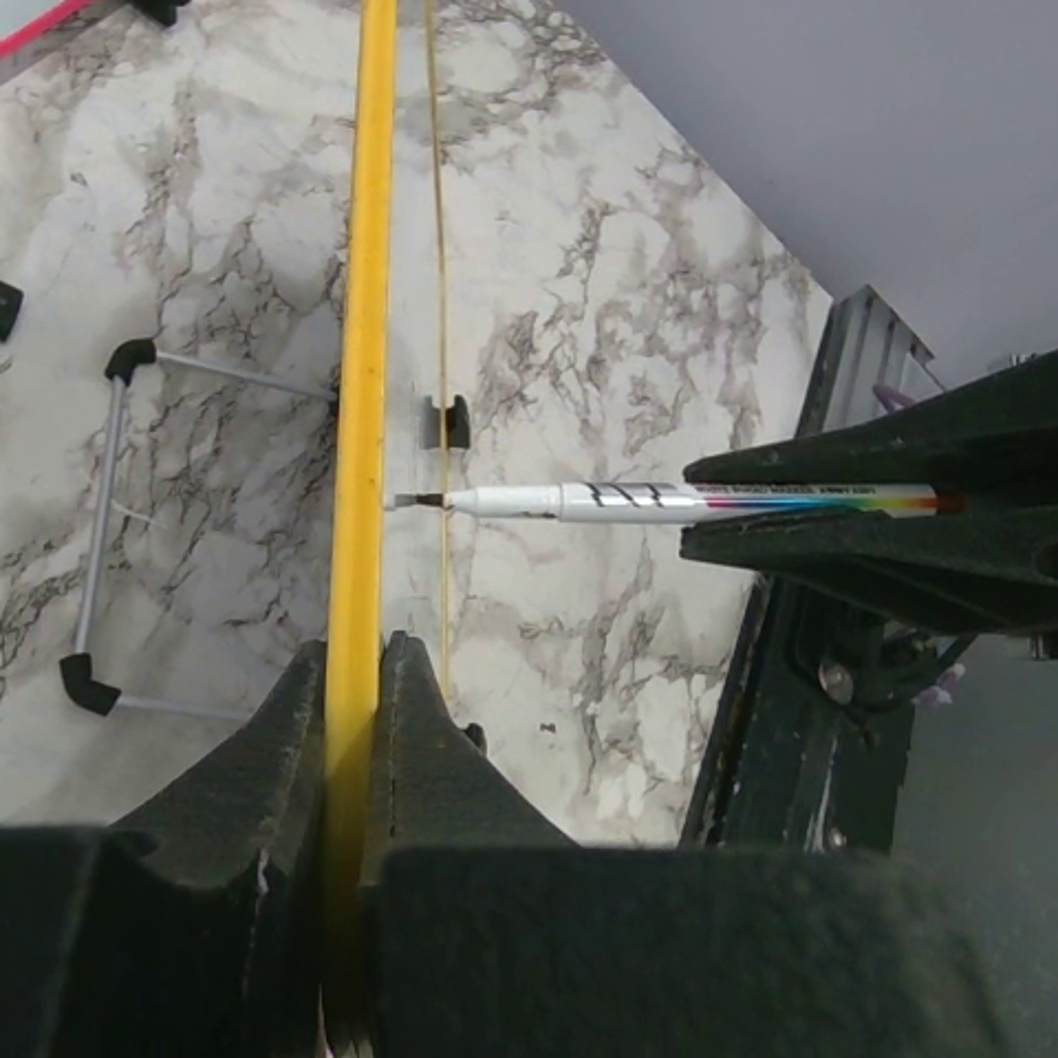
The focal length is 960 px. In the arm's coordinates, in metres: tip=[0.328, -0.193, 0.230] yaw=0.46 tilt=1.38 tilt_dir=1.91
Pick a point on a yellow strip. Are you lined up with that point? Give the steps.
Yellow strip: pixel (353, 638)
Where the gripper would land, going straight down: (56, 855)
Gap right in the image ~ -0.015 m (as if seen from straight overhead; perspective puts the point's pixel right of the landing spot)
Gap up in the image ~ -0.008 m (as if seen from straight overhead; perspective puts the point's pixel above the landing spot)
Image right, in the arm's axes = (cos(yaw), sin(yaw)) = (cos(0.46), sin(0.46)) = (0.896, 0.444)
Image up, in the arm's axes = (-sin(yaw), cos(yaw)) = (-0.444, 0.896)
Move = gap right * image right + gap up * image up = -0.015 * (0.896, 0.444) + (-0.008) * (-0.444, 0.896) = (-0.010, -0.014) m
New position = tip + move = (0.328, -0.193) + (-0.010, -0.014) = (0.318, -0.207) m
Length of the move = sqrt((-0.010)**2 + (-0.014)**2) = 0.017 m
Lined up (within 0.02 m)? 0.017 < 0.02, so yes
